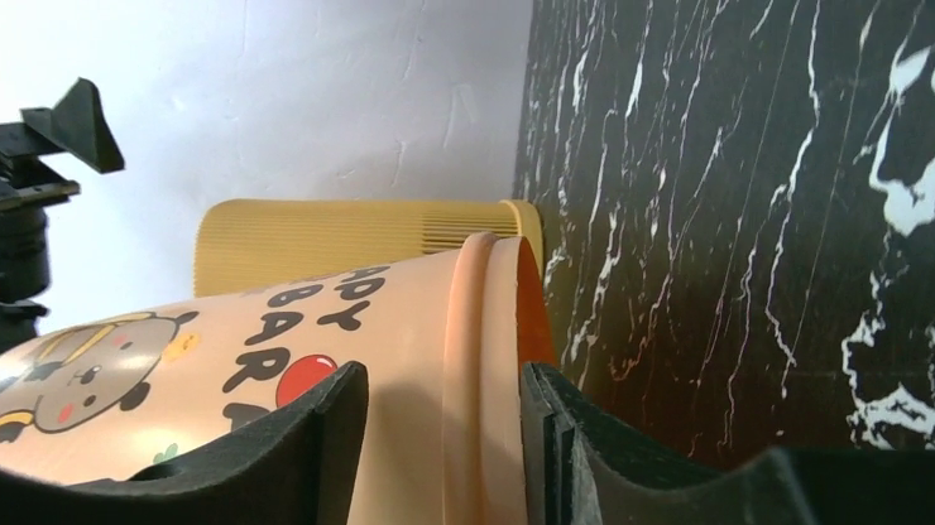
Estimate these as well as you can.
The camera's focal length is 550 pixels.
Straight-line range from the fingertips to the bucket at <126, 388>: 11.2 cm.
